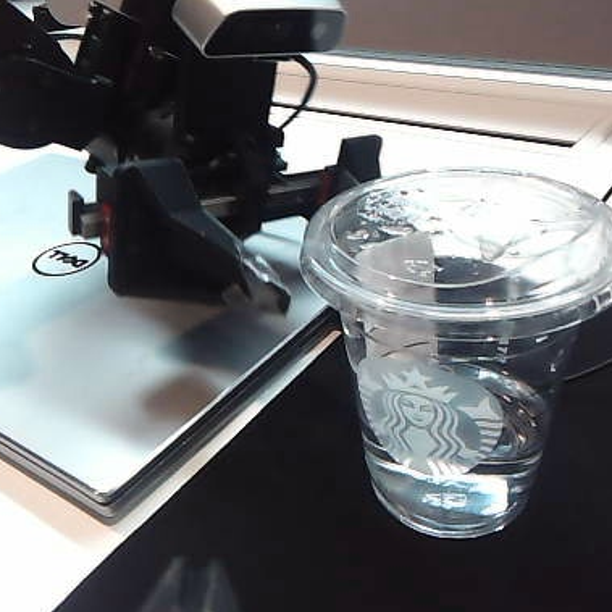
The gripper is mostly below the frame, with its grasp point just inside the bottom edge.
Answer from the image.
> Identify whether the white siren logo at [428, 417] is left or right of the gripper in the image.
Right
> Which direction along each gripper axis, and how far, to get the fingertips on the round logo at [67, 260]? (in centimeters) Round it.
Left 11 centimeters, down 12 centimeters and forward 32 centimeters
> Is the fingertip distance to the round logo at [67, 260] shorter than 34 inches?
Yes
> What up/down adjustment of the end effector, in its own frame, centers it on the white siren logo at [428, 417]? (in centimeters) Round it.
Down 6 centimeters
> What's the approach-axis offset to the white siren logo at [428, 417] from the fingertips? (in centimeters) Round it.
Approx. 11 centimeters
